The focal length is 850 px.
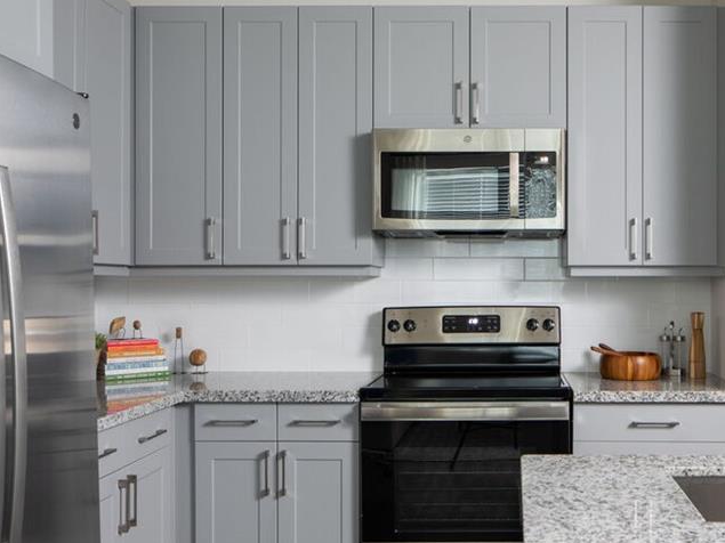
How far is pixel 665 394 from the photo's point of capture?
9.75ft

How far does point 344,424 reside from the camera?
3.14 m

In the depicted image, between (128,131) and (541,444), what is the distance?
6.56 feet

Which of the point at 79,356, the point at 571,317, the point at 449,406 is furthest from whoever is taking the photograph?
the point at 571,317

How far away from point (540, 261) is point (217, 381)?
4.69 ft

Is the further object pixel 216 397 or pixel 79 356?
pixel 216 397

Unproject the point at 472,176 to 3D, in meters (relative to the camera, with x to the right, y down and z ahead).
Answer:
(0.42, -0.37, 3.26)

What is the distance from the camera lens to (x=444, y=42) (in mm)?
3333

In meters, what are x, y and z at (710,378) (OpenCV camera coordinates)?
(1.44, 0.44, 3.42)

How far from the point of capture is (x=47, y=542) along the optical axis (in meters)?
1.89

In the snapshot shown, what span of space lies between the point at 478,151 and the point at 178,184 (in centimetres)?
120

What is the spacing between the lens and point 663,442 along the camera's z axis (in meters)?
3.00

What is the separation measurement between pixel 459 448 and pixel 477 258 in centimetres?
92

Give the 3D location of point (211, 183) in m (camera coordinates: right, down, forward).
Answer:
(-0.60, -0.35, 3.45)

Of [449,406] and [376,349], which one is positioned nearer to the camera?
[449,406]

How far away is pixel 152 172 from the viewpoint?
11.4ft

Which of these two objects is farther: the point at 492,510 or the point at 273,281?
the point at 273,281

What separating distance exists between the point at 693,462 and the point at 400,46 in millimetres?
2178

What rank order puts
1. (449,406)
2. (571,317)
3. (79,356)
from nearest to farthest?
(79,356) < (449,406) < (571,317)

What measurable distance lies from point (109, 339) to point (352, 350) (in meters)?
0.99

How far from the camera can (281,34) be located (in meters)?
3.40

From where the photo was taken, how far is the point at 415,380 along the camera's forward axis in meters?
3.36

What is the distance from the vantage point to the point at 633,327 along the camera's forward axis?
3.58 m
